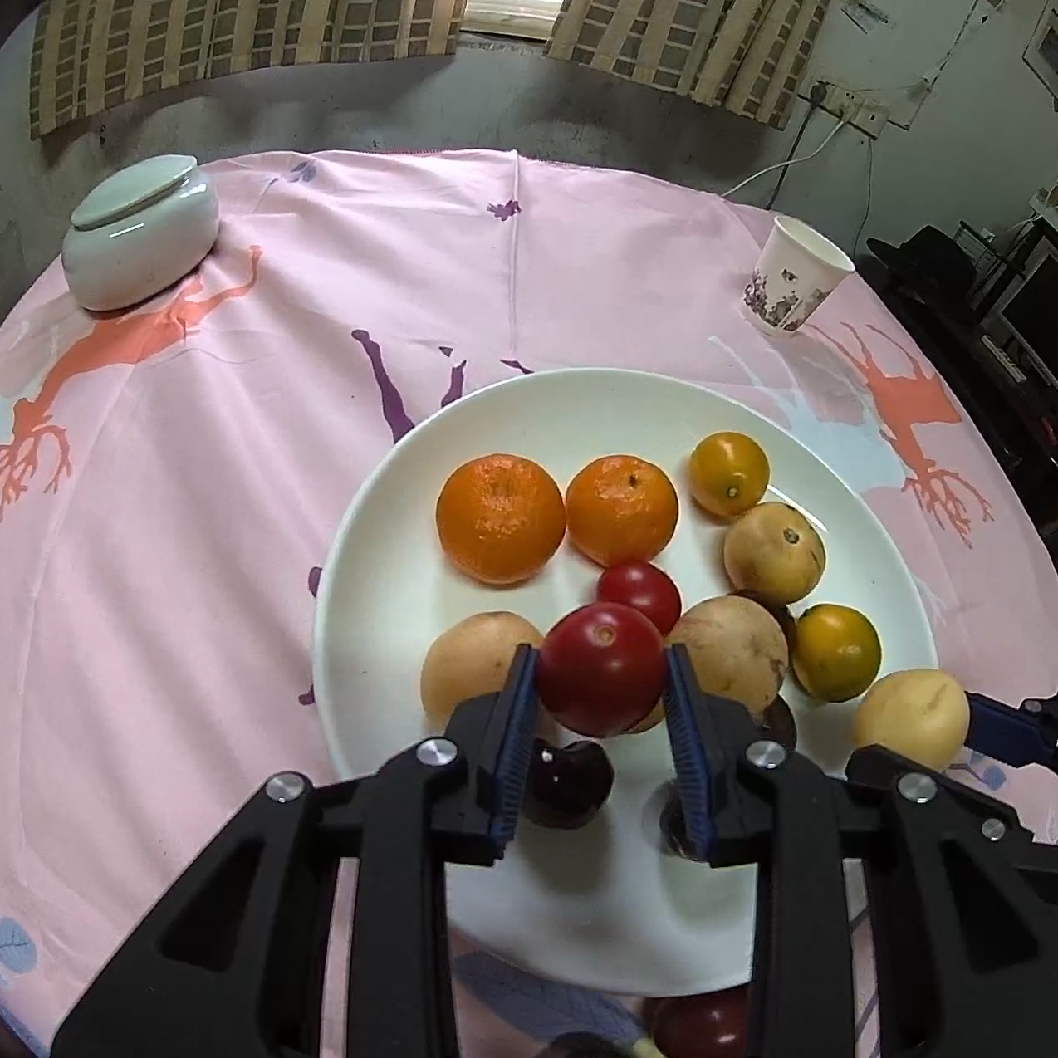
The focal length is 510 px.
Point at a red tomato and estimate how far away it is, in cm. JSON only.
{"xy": [600, 661], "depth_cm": 11.2}
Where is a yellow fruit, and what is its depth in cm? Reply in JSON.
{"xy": [836, 653], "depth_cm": 18.2}
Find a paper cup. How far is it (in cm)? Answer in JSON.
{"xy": [799, 267], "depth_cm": 31.8}
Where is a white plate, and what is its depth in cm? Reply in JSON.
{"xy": [591, 905], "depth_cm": 13.4}
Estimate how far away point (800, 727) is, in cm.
19.3
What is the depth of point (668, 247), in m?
0.404
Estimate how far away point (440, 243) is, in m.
0.322
